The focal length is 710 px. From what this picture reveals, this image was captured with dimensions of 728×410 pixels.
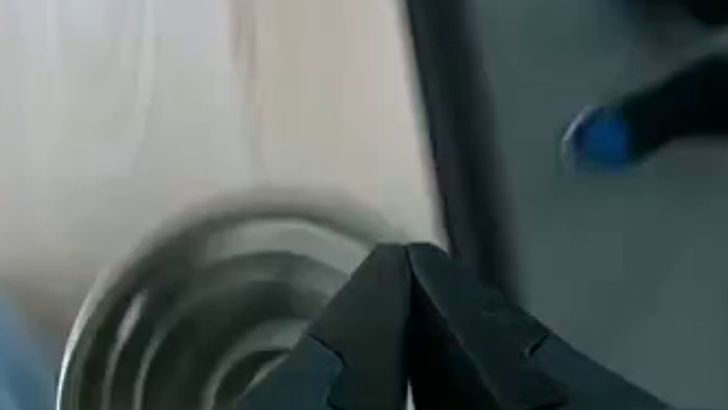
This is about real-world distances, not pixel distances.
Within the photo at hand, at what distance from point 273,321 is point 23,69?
0.094 metres

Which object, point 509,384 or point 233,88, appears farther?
point 233,88

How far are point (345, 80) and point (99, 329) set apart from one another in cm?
9.5

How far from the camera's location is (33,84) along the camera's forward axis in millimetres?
181

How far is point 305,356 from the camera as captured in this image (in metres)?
0.071

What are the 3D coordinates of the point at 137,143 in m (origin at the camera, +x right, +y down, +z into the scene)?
(-0.061, -0.017, 0.188)

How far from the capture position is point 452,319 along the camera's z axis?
79mm

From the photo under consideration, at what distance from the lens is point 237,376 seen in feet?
0.630

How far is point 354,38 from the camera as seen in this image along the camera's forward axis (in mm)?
206

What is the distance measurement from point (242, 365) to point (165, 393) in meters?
0.021

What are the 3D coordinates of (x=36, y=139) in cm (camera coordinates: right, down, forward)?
(-8.5, -1.7, 18.1)

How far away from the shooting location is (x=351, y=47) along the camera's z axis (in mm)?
206

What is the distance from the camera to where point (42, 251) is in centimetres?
18.0

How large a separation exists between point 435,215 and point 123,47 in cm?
10.0

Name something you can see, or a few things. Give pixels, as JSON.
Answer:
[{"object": "silver ring-pull tin", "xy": [207, 329]}]

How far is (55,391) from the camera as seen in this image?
0.538ft

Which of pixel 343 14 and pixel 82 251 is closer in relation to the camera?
pixel 82 251

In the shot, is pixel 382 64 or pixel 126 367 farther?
pixel 382 64
